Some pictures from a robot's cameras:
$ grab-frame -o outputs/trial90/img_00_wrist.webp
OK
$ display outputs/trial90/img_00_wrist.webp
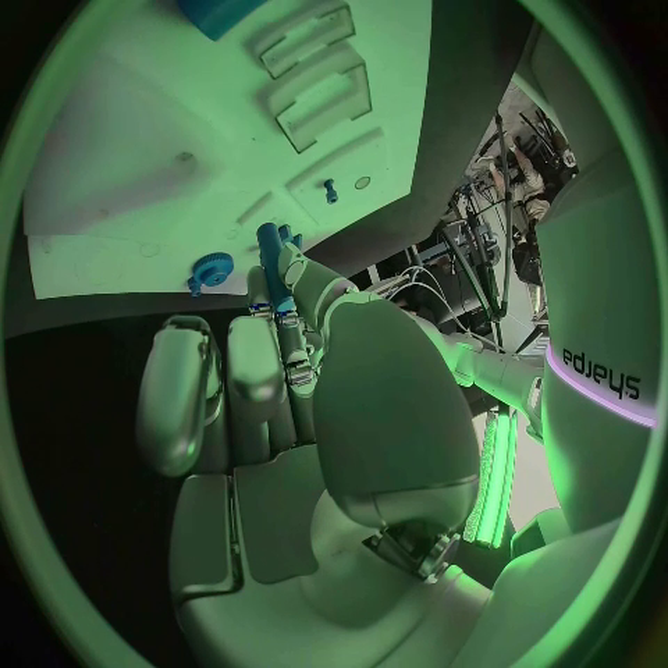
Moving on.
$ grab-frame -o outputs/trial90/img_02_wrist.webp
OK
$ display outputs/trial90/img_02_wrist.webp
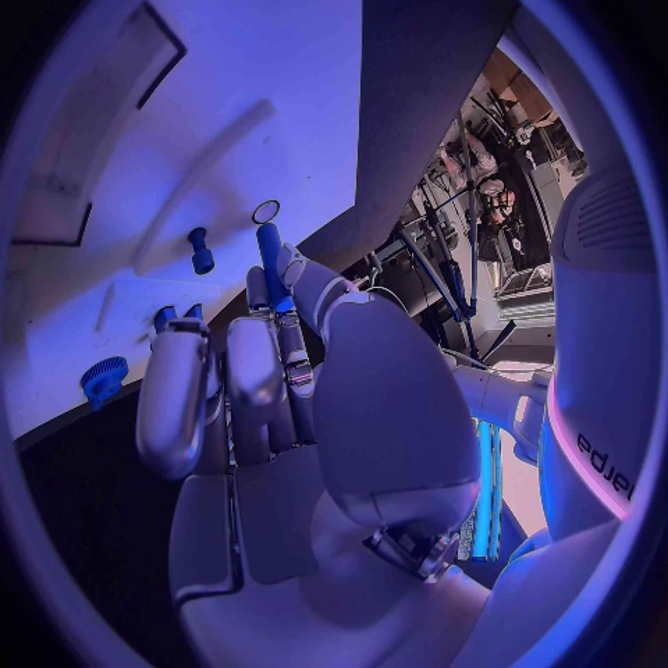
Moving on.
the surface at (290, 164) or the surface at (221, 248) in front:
the surface at (290, 164)
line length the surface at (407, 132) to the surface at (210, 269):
19.2 centimetres
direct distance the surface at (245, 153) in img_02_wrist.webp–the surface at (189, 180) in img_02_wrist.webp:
3.0 centimetres
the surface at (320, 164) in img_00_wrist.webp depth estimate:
16.3 centimetres
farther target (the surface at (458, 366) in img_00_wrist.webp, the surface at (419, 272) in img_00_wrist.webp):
the surface at (419, 272) in img_00_wrist.webp
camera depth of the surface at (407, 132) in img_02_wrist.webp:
12.8 centimetres
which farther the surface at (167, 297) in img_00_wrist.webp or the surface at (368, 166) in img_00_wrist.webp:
the surface at (167, 297) in img_00_wrist.webp
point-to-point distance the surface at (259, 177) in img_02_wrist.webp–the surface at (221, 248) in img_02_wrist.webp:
5.8 centimetres
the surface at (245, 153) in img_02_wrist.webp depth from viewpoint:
7.3 centimetres
